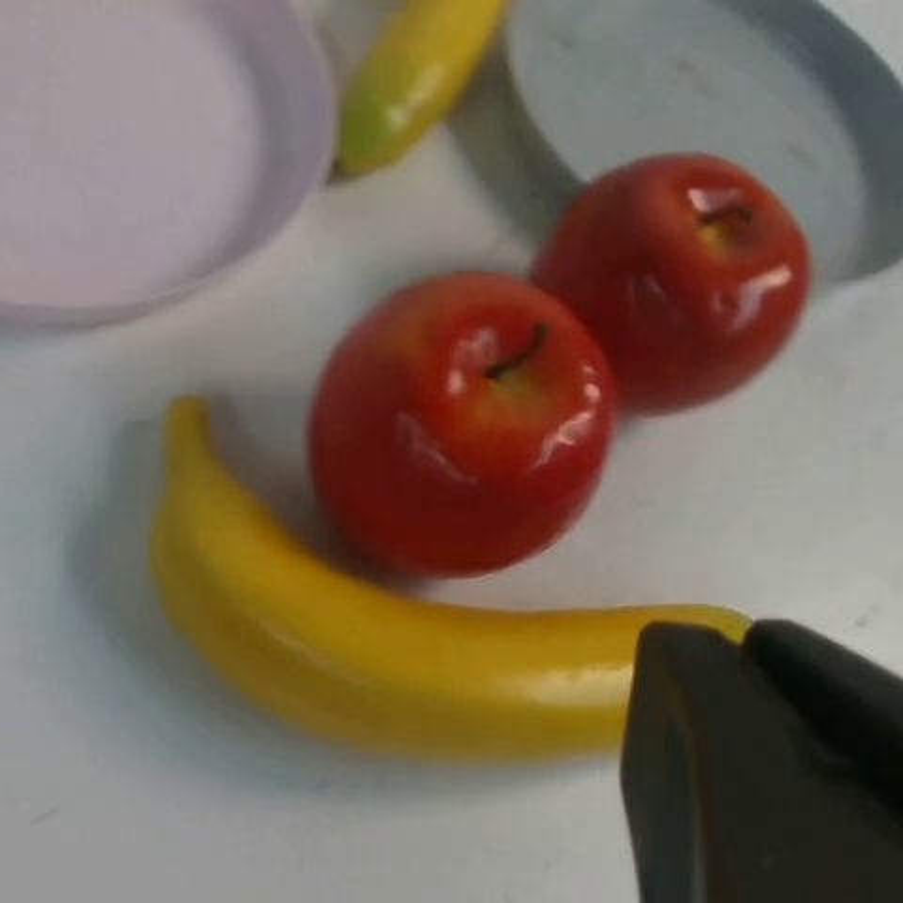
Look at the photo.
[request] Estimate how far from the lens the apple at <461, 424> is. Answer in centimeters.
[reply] About 27.0 cm.
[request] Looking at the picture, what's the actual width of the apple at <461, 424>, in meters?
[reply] My estimate is 0.074 m.
